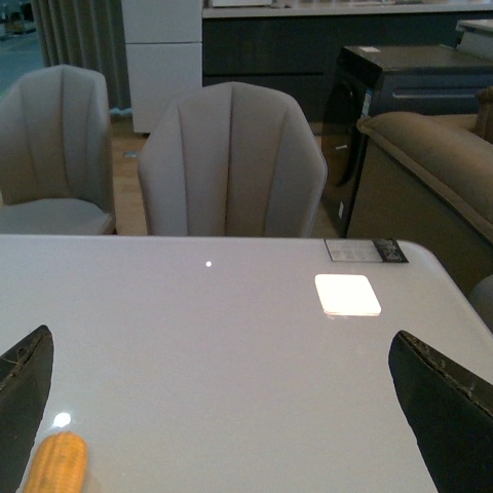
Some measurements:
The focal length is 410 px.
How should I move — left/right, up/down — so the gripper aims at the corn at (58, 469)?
126 millimetres left and 288 millimetres down, roughly.

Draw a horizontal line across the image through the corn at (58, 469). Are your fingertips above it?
Yes.

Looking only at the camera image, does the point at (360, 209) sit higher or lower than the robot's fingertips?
In the camera image, the point at (360, 209) appears higher than the robot's fingertips.

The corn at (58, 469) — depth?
370 millimetres or so.

